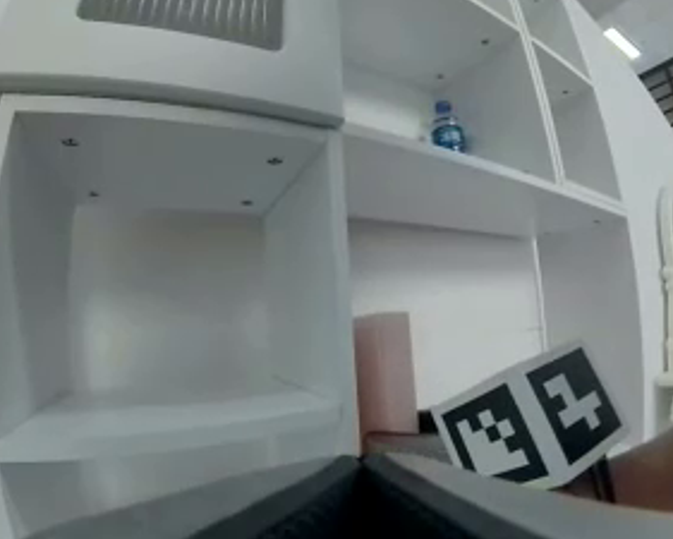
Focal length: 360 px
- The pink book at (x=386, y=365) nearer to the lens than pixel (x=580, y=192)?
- Yes.
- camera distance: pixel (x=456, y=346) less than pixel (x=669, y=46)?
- Yes.
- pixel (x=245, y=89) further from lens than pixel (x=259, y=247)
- No.
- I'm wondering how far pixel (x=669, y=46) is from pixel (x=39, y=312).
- I'd say 603 cm.
